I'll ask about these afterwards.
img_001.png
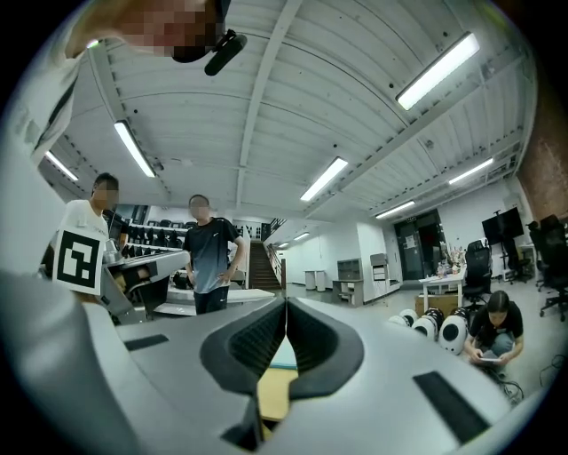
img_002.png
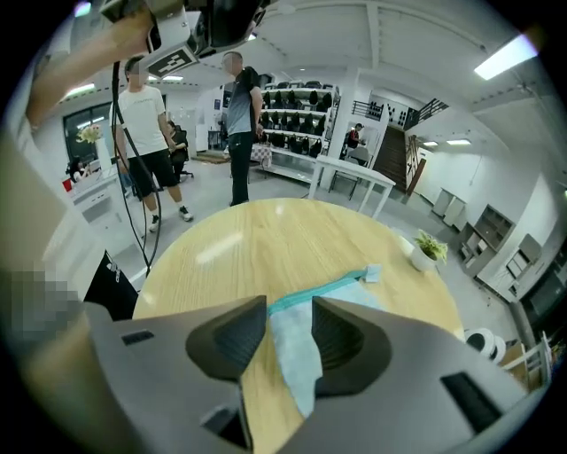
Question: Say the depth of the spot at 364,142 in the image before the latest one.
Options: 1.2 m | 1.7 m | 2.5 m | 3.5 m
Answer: 1.7 m

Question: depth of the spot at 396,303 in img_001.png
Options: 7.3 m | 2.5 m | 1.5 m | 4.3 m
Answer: 2.5 m

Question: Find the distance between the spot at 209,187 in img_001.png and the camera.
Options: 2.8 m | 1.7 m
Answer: 2.8 m

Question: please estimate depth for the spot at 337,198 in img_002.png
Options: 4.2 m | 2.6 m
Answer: 2.6 m

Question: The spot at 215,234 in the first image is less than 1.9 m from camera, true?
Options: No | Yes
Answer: Yes

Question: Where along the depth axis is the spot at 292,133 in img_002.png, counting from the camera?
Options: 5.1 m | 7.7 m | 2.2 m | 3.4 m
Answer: 2.2 m

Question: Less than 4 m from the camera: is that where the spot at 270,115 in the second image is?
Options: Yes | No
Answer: Yes

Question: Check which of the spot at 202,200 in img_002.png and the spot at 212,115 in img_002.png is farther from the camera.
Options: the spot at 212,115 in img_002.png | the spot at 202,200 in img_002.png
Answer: the spot at 212,115 in img_002.png

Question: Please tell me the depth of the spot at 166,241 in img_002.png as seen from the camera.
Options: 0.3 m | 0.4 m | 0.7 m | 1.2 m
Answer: 1.2 m

